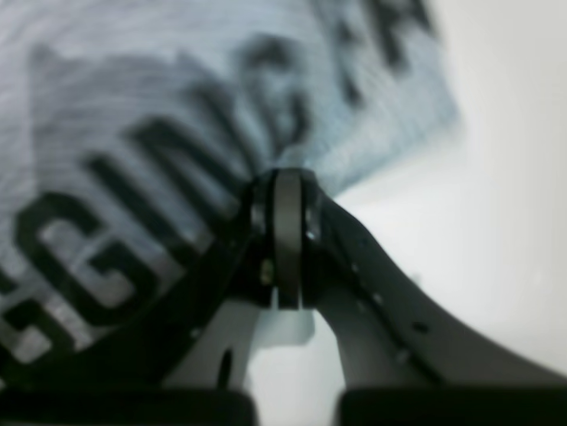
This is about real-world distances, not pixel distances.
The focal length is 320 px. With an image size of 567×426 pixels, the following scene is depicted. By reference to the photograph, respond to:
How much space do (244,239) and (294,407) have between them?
0.10 meters

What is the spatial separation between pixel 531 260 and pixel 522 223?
0.02m

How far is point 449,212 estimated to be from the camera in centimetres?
12.1

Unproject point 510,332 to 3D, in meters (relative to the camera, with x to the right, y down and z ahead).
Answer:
(0.104, 0.055, 0.139)

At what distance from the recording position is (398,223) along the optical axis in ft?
0.40

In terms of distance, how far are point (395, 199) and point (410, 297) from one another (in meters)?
0.06

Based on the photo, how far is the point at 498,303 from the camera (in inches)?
5.27

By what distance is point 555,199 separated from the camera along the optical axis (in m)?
0.12

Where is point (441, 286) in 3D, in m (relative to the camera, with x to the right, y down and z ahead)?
(0.067, 0.031, 0.130)

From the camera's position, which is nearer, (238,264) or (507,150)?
(238,264)

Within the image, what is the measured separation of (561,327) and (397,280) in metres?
0.13

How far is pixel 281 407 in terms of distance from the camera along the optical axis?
0.15 meters

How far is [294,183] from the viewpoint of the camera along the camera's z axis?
0.323 feet

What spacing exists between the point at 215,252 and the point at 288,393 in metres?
0.10

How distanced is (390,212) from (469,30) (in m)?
0.07

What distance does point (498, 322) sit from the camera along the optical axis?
0.449ft

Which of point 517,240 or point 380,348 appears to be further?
point 517,240

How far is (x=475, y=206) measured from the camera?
0.12m

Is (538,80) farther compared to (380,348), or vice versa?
(538,80)

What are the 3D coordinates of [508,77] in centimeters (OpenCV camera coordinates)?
(7.9, -4.7, 10.6)

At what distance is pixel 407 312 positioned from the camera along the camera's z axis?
59 millimetres
